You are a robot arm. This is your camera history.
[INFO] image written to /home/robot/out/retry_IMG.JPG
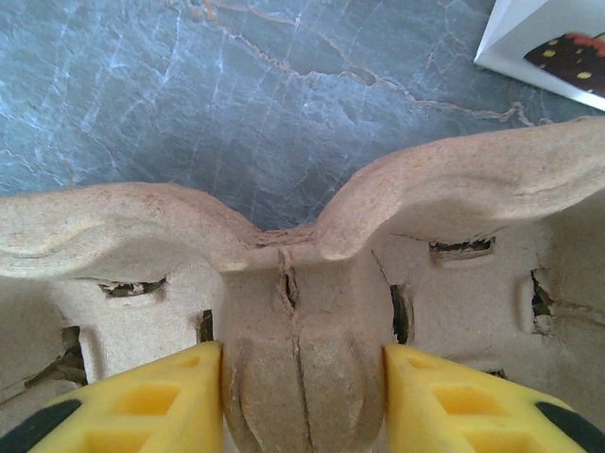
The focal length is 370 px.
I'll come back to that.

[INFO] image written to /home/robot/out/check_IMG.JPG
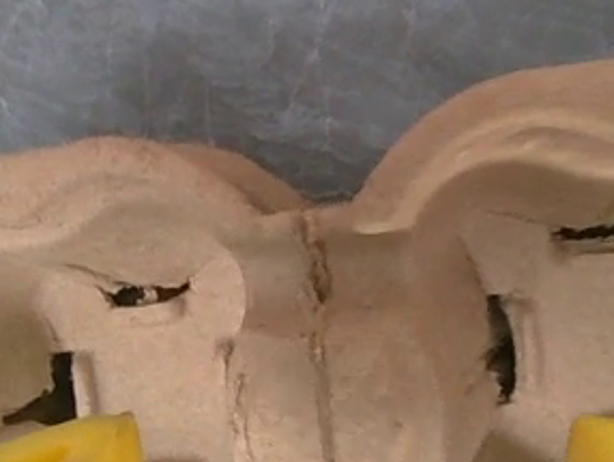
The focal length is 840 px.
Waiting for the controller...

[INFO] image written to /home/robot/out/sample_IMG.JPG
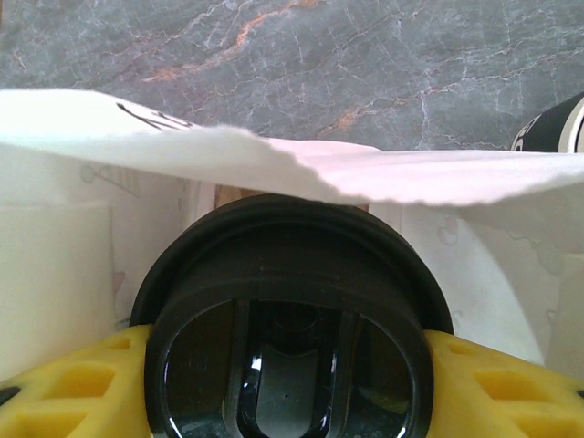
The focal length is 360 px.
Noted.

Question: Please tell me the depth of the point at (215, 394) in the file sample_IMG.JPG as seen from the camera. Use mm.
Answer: Roughly 82 mm

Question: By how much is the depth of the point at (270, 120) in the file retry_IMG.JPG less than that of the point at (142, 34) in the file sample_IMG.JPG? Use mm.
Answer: 172 mm

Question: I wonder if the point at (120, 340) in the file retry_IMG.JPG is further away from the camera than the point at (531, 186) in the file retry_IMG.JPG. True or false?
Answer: True

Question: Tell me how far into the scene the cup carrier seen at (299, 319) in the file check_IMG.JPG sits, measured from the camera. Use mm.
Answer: Roughly 140 mm

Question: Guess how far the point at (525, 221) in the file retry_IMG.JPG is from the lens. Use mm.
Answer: Roughly 83 mm

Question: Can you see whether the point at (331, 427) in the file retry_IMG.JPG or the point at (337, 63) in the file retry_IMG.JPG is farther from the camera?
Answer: The point at (337, 63) in the file retry_IMG.JPG

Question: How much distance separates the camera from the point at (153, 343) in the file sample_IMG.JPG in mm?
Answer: Roughly 75 mm

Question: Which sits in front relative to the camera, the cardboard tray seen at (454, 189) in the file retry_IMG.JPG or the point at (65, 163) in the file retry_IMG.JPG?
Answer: The cardboard tray seen at (454, 189) in the file retry_IMG.JPG

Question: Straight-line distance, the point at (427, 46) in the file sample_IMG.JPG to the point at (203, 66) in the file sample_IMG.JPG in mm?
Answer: Roughly 186 mm

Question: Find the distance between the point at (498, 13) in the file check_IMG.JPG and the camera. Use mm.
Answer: Roughly 201 mm

